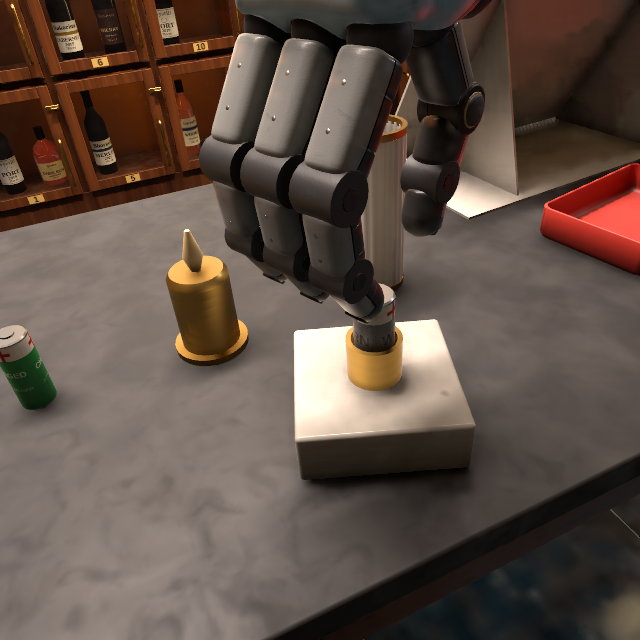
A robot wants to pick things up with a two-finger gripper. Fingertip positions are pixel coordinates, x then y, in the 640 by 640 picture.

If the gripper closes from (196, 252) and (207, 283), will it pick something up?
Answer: Yes

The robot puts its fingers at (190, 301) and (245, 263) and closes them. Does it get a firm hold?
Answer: No

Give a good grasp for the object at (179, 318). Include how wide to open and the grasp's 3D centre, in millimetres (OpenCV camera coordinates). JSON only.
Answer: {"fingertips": [[162, 275], [226, 260]], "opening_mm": 50, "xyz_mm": [-97, -41, 429]}

